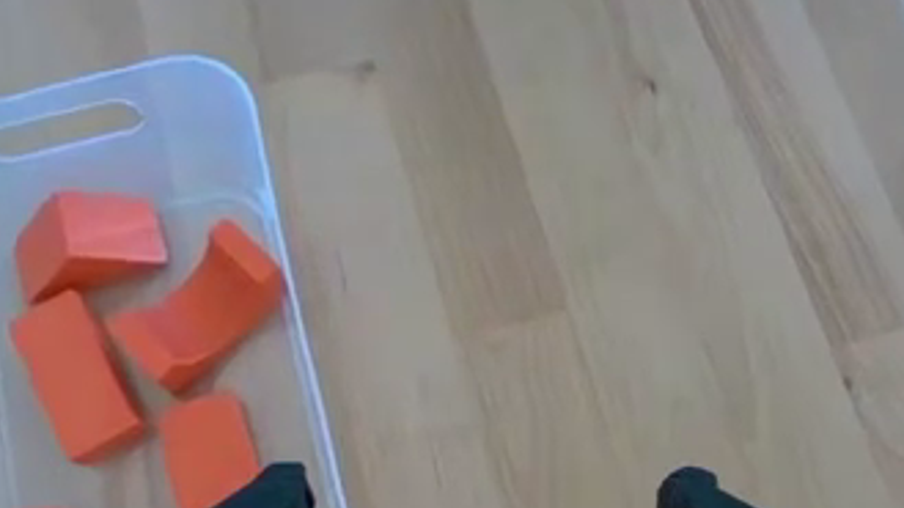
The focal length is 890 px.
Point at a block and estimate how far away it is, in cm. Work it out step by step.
Position in the image: (81, 396)
Edges: (41, 305), (112, 454)
Size in the image = √((112 - 41)² + (454 - 305)²) = 165 px
Actual size ≈ 6.5 cm
Depth = focal length × actual size / size in the image = 890 × 6.5 / 165 = 35.1 cm
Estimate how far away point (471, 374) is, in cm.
35.0
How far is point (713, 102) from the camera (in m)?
0.38
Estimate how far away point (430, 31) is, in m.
0.39
